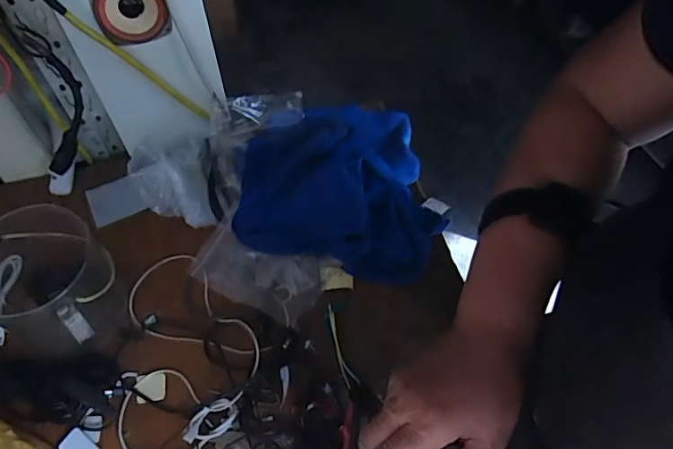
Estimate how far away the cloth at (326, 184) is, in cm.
61.3
